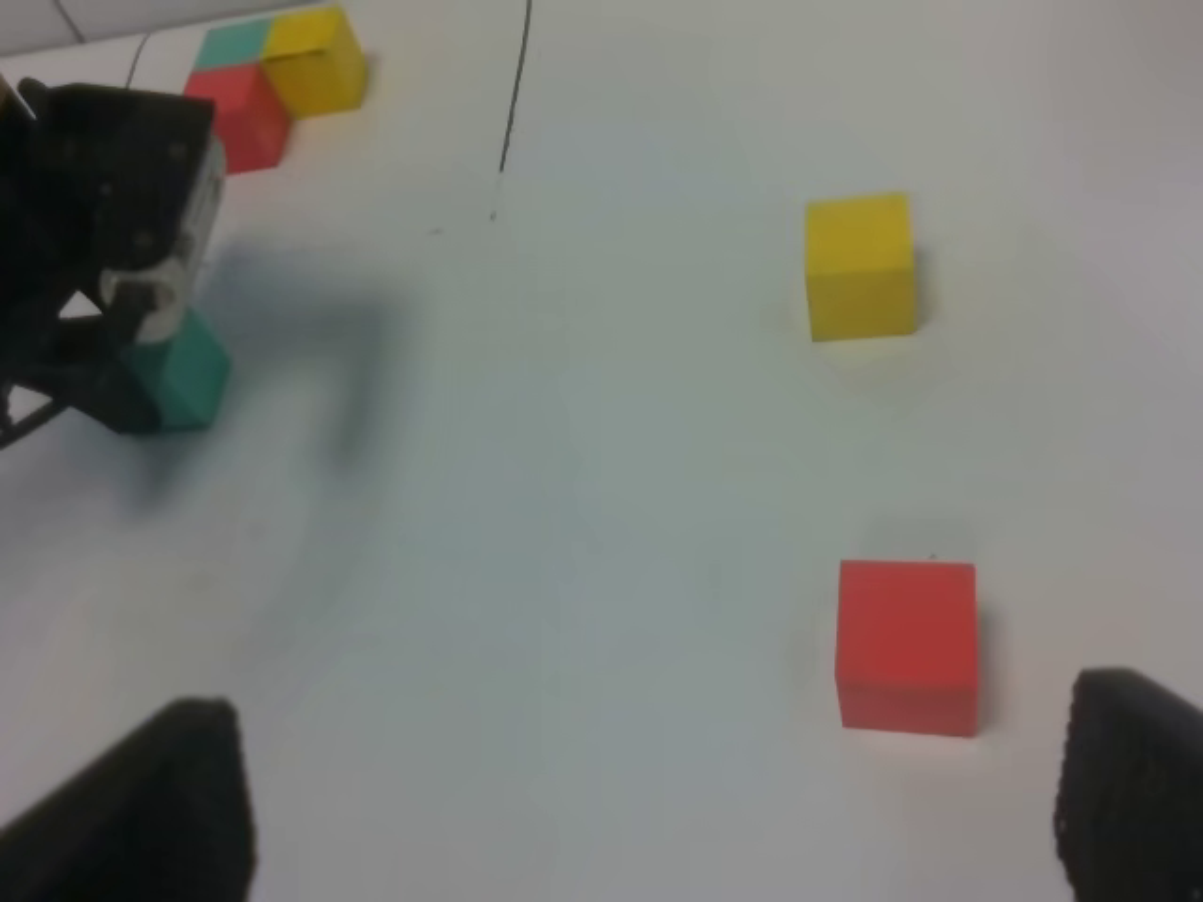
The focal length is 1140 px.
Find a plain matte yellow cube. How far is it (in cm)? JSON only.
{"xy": [861, 292], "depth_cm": 40.3}
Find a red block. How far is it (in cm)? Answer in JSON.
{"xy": [908, 611], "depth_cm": 31.8}
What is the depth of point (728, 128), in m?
0.510
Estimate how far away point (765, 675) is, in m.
0.353
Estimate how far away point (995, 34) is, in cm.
51.1
